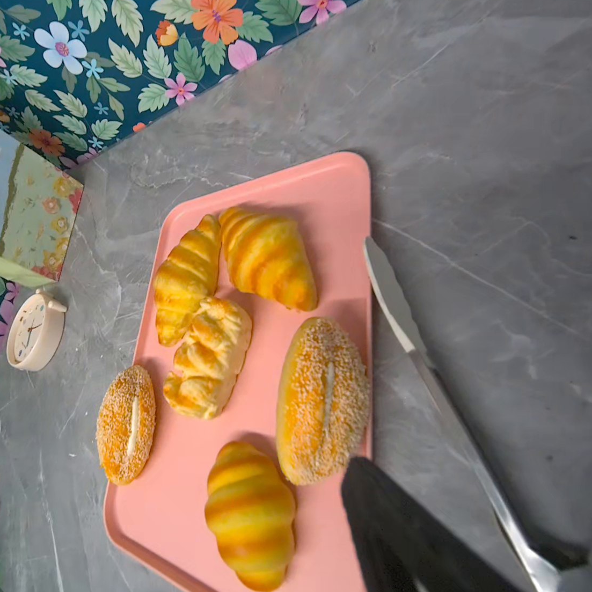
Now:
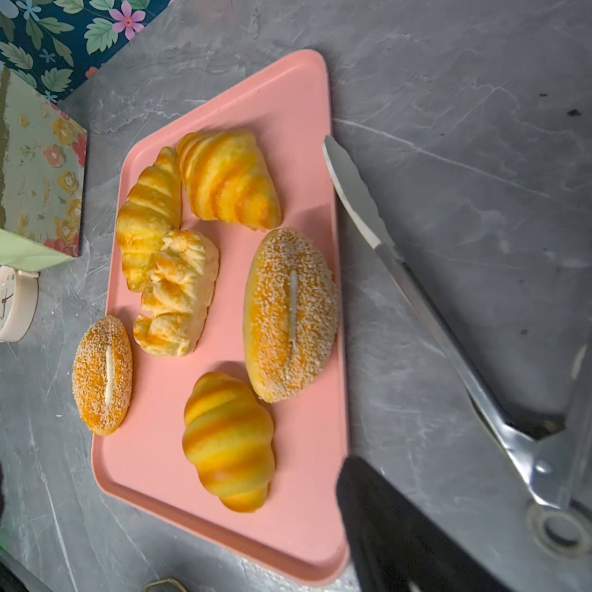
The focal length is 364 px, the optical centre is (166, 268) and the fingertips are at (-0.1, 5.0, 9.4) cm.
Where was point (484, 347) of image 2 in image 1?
[510, 467]
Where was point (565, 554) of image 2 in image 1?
out of view
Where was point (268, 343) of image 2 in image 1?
[302, 429]
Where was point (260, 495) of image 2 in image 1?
[277, 576]
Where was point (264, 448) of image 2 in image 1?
[286, 529]
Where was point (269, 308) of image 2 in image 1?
[306, 396]
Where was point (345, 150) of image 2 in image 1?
[384, 251]
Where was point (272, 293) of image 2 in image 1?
[310, 382]
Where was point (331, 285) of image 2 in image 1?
[364, 381]
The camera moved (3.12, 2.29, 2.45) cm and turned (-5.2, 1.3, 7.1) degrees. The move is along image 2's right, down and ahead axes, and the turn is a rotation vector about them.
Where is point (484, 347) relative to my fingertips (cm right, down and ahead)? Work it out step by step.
Match in image 1: (510, 467)
Lens distortion: small, but non-square pixels can throw off triangulation
Depth ≈ 20.1 cm
Right of the camera ≈ 17.5 cm
Down from the camera ≈ 4.1 cm
From the fingertips = (right, down, depth) − fingertips = (17.5, 4.1, 20.1) − (-0.1, 5.0, 9.4) = (17.6, -0.9, 10.7) cm
Would the fingertips close on that exact spot? no
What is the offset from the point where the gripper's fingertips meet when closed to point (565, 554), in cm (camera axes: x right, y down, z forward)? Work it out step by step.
Match in image 1: out of view, so can't triangulate
Depth ≈ 16.6 cm
Right of the camera ≈ 18.2 cm
Down from the camera ≈ 12.4 cm
From the fingertips = (right, down, depth) − fingertips = (18.2, 12.4, 16.6) − (-0.1, 5.0, 9.4) = (18.3, 7.4, 7.2) cm
Would the fingertips close on that exact spot? no
